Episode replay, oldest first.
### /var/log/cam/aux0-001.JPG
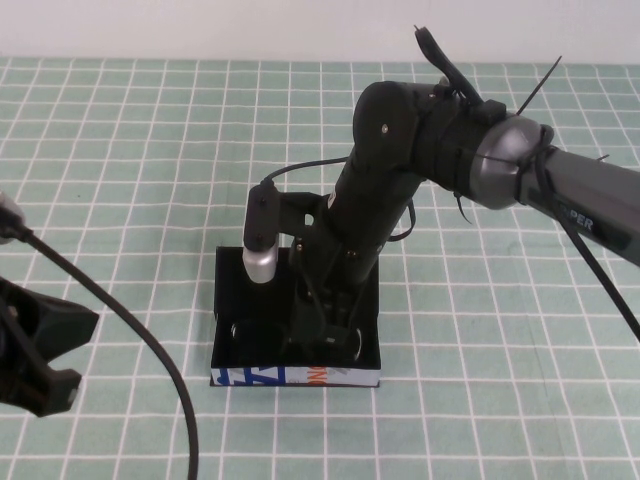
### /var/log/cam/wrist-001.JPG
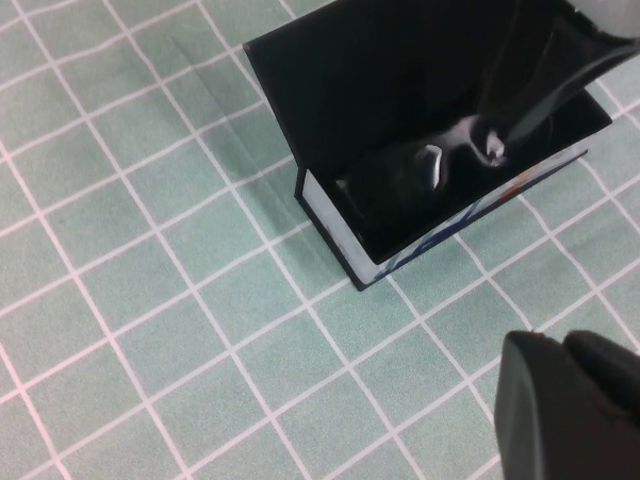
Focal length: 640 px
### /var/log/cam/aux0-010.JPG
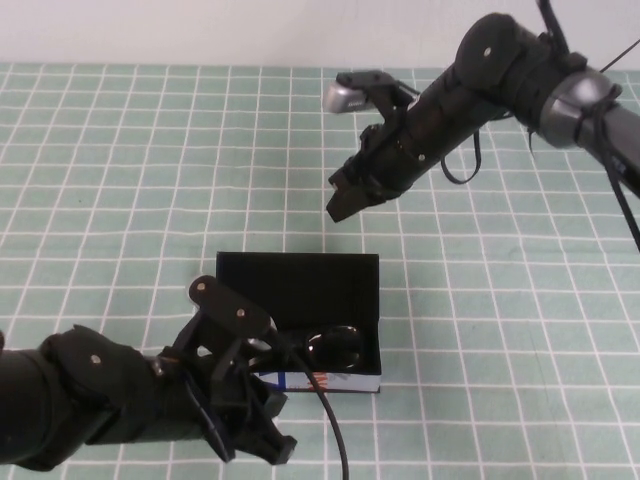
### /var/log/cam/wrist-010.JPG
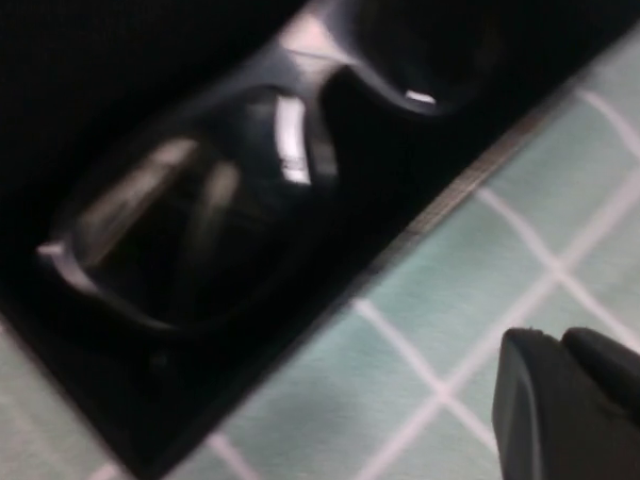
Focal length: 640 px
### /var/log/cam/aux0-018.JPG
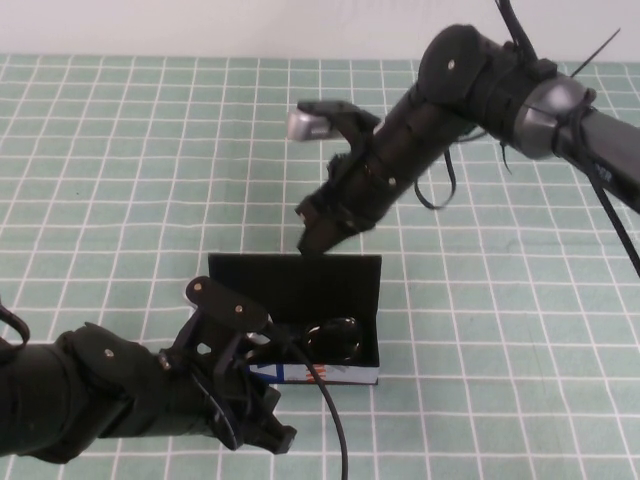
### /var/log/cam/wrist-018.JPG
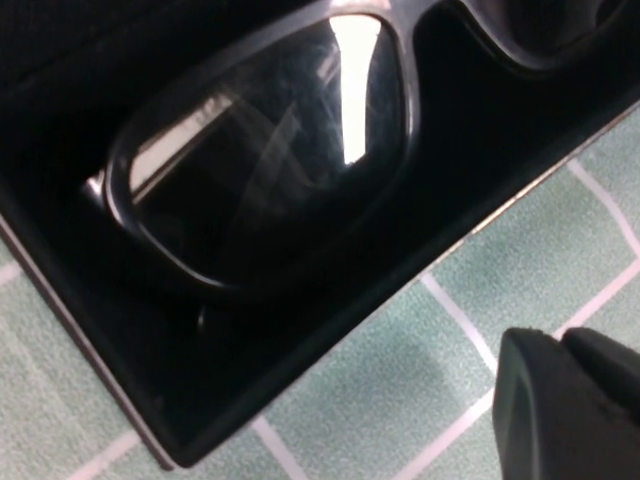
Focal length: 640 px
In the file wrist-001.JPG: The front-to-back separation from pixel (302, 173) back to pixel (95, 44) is 6 cm.
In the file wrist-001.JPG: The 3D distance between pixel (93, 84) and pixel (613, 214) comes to 31 cm.
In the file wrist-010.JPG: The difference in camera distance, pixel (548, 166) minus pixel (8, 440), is 4 cm.
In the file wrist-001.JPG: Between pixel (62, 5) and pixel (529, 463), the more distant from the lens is pixel (62, 5).
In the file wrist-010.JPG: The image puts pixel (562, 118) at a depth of 18 cm.
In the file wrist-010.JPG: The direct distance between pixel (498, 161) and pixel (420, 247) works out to 3 cm.
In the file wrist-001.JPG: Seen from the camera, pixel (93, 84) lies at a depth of 38 cm.
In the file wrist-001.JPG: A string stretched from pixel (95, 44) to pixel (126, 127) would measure 6 cm.
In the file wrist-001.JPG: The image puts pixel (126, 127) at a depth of 37 cm.
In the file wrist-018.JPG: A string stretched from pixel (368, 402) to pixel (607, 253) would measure 7 cm.
